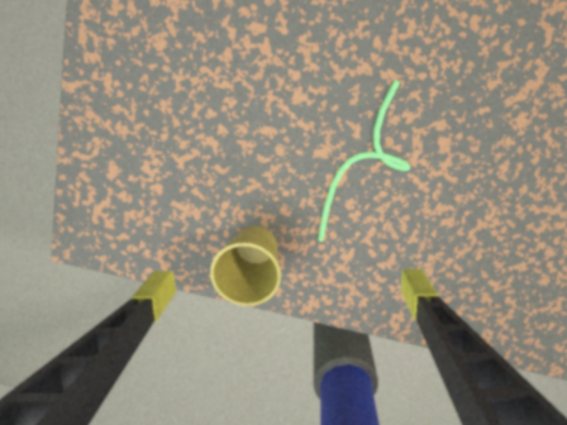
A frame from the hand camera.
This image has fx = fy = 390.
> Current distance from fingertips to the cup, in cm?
32.7 cm.
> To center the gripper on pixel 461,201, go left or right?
Right.
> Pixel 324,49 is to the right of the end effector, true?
Yes.
